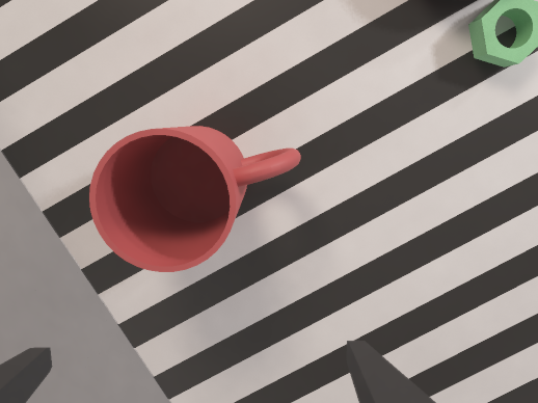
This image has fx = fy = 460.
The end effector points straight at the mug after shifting 4.5 centimetres to the left and 1.7 centimetres up.
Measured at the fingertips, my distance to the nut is 29.8 centimetres.
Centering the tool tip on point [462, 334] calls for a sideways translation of 17.0 centimetres to the right.
